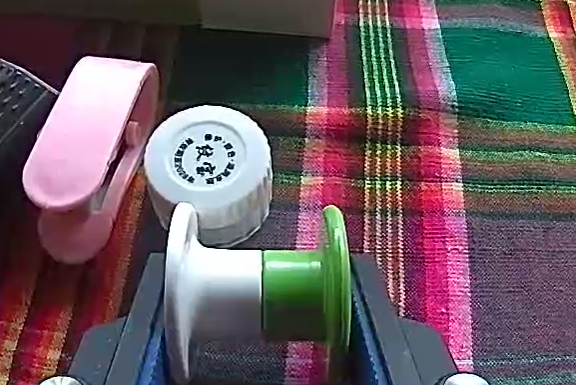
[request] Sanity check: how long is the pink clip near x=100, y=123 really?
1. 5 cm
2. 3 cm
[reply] 1
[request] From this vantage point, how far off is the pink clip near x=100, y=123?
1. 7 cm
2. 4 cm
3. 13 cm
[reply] 3
